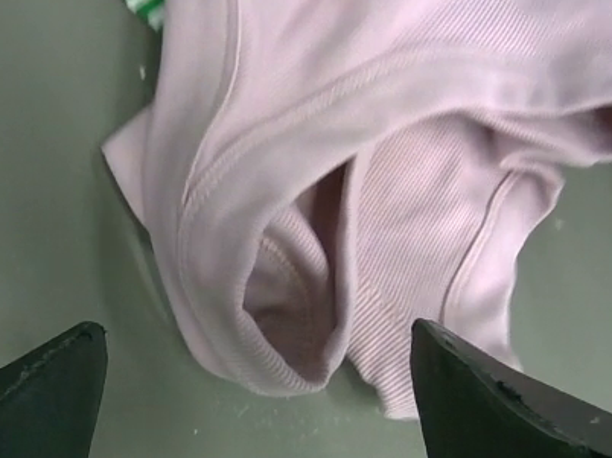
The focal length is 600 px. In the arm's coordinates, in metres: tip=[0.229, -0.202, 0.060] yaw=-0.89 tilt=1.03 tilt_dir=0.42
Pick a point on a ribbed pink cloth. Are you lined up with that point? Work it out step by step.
Ribbed pink cloth: pixel (390, 64)
Where the gripper would land if lowered vertically: (236, 335)
Gap right in the picture ~ 0.058 m
Gap up in the picture ~ 0.089 m
Picture right, in the arm's axes = (cos(yaw), sin(yaw)) = (cos(-0.89), sin(-0.89)) = (0.629, -0.777)
Picture up, in the arm's axes = (-sin(yaw), cos(yaw)) = (0.777, 0.629)
Move = gap right * picture right + gap up * picture up = 0.058 * (0.629, -0.777) + 0.089 * (0.777, 0.629) = (0.106, 0.011) m
New position = tip + move = (0.229, -0.202) + (0.106, 0.011) = (0.335, -0.191) m
Distance to move = sqrt(0.106**2 + 0.011**2) = 0.107 m
Lined up (within 0.02 m)? 0.107 >= 0.02, so no
